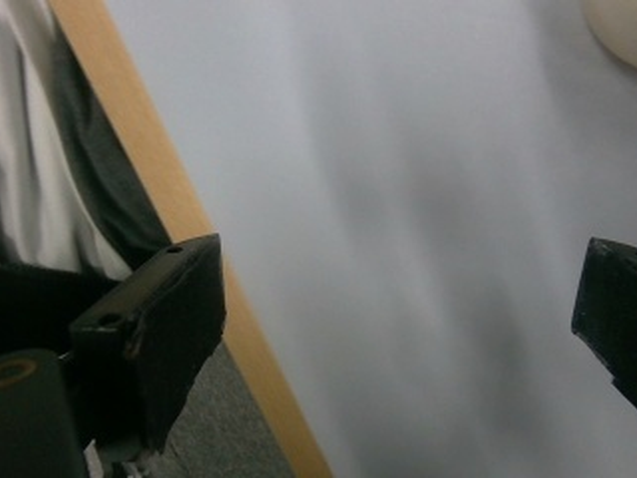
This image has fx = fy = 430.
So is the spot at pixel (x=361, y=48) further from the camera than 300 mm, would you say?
no
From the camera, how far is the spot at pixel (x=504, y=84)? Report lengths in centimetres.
13.2 cm
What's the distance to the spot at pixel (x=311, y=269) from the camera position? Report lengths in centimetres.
16.6 cm
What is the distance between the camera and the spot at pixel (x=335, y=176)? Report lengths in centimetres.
15.4 cm
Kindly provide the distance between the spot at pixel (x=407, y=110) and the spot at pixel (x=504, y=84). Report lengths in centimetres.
3.2 cm
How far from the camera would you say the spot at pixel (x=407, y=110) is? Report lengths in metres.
0.141 m
